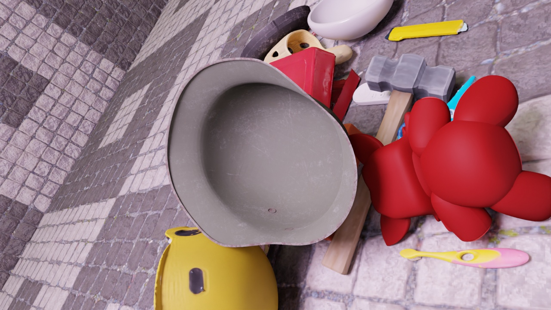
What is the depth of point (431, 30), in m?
0.659
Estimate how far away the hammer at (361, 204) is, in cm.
55.6
